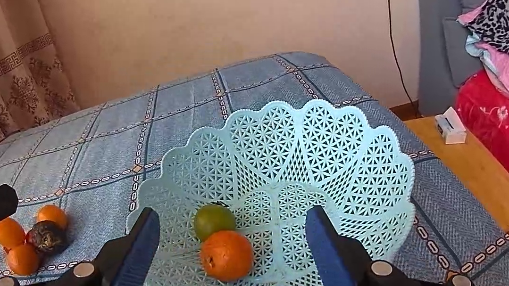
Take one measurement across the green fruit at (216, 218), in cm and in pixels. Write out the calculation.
Actual size ≈ 3.4 cm
Endpoints: (193, 227), (231, 213)
Apparent size = √((231 - 193)² + (227 - 213)²) = 40 px
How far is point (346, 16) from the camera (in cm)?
116.1
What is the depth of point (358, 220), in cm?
20.1
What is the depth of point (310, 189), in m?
0.26
